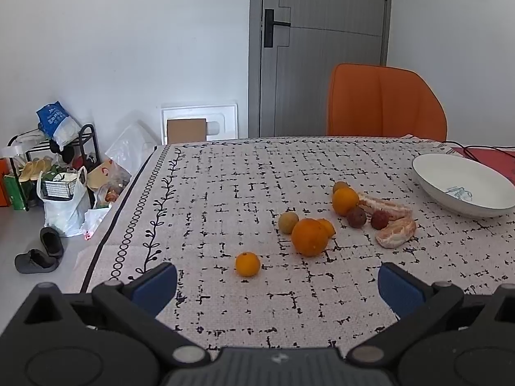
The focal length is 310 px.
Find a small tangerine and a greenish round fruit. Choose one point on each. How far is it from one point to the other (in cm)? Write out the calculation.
Small tangerine: pixel (248, 264), depth ≈ 30.3 cm
Greenish round fruit: pixel (288, 223), depth ≈ 36.9 cm
Offset in the image plane ≈ 5.6 cm
Depth offset = 36.9 - 30.3 = 6.6 cm
Total distance = sqrt(offset in the image plane^2 + depth offset^2) = sqrt(5.6^2 + 6.6^2) = 8.7 cm
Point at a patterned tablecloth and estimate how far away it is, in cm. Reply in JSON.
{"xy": [241, 173], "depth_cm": 51.4}
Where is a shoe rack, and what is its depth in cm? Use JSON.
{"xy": [52, 160], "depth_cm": 156.5}
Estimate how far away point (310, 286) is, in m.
0.30
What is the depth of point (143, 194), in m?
0.44
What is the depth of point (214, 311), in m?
0.26
